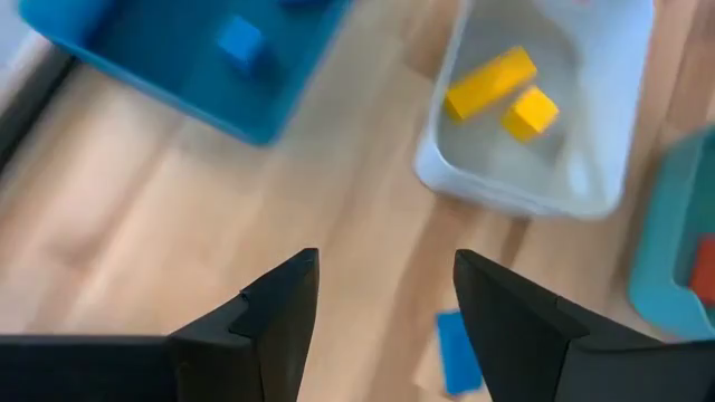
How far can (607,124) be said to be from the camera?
0.286 m

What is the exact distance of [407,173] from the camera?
1.044 ft

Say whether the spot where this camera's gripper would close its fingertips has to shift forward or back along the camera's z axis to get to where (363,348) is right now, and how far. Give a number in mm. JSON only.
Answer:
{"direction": "forward", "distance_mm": 185}

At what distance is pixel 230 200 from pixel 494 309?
0.845 feet

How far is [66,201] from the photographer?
0.928 feet

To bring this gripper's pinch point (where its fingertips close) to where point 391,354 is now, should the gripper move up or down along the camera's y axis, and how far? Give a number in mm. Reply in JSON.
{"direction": "down", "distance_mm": 104}

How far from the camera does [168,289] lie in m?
0.283

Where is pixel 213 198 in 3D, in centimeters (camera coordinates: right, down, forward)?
(-12.0, -0.5, 29.7)

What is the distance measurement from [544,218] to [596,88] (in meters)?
0.123

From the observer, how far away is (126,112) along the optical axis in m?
0.298

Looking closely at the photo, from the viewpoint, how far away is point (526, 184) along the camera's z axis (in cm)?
32.5

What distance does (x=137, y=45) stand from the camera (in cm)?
30.5

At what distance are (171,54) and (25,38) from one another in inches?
4.24

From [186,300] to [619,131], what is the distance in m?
0.358

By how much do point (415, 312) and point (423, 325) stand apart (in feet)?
0.044

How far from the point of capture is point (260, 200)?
0.301 meters

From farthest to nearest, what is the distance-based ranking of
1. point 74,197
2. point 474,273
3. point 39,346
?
1. point 74,197
2. point 474,273
3. point 39,346

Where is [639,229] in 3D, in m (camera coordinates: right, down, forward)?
(0.263, 0.024, 0.336)

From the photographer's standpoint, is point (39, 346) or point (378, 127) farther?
point (378, 127)

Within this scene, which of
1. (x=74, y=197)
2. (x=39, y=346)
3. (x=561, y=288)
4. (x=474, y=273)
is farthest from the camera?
(x=561, y=288)

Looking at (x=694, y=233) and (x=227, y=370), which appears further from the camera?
(x=694, y=233)

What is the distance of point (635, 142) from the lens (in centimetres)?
35.1

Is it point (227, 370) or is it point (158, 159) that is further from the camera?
point (158, 159)

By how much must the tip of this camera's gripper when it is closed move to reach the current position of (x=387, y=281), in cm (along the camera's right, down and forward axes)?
(1.3, 4.6, 19.4)

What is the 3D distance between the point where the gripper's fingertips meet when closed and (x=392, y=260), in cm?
20.0

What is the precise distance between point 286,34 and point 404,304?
0.259 meters

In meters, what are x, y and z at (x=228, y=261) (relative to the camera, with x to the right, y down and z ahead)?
(-0.106, 0.047, 0.291)
